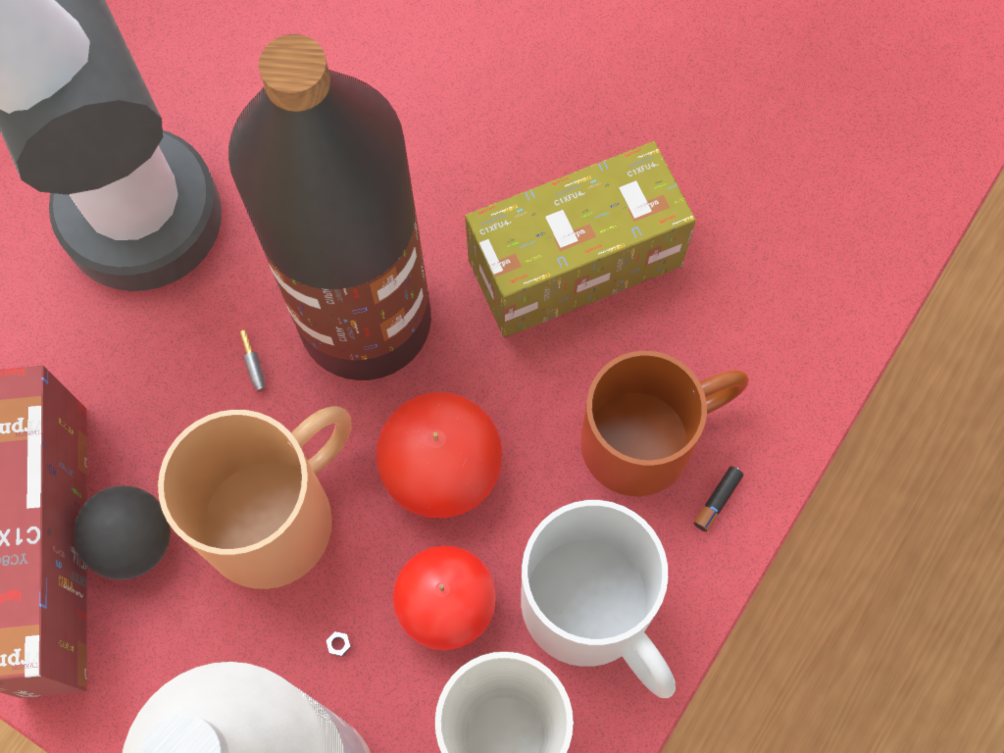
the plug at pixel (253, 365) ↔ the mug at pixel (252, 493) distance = 8.4 centimeters
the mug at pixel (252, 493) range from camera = 85.4 centimeters
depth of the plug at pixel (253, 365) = 87.6 centimeters
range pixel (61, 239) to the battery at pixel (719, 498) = 45.3 centimeters
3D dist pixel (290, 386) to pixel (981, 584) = 98.7 centimeters
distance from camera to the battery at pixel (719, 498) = 84.4 centimeters
